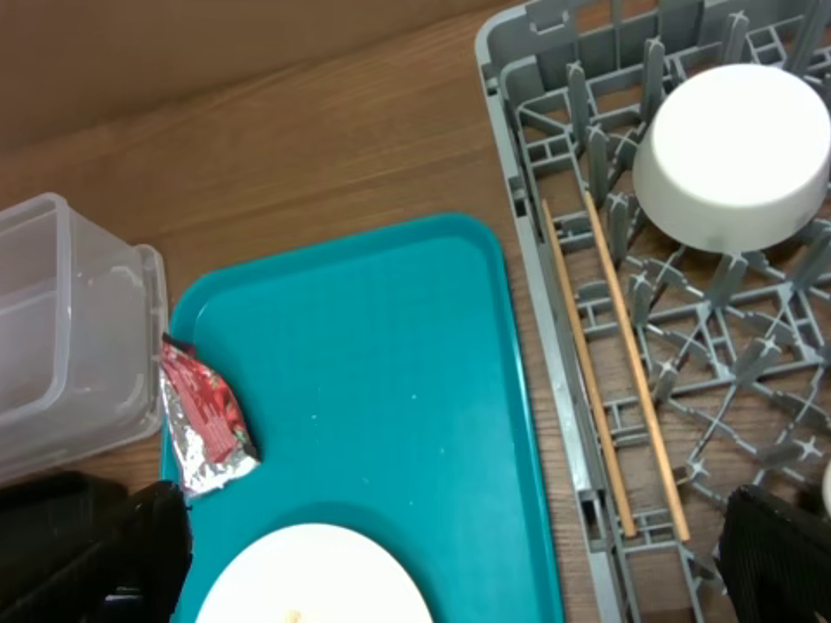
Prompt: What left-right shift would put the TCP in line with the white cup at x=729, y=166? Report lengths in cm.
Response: Right: 15.8 centimeters

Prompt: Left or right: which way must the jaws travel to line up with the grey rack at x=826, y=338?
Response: Right

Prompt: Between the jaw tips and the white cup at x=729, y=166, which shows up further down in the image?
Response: The jaw tips

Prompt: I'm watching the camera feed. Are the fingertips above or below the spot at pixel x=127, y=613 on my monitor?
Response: Above

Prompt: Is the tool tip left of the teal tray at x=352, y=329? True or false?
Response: False

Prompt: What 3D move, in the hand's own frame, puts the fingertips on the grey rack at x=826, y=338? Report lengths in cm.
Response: Right: 23.6 centimeters; down: 9.3 centimeters; forward: 24.6 centimeters

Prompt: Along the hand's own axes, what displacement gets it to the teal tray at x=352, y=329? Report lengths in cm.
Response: Left: 8.6 centimeters; down: 13.6 centimeters; forward: 34.2 centimeters

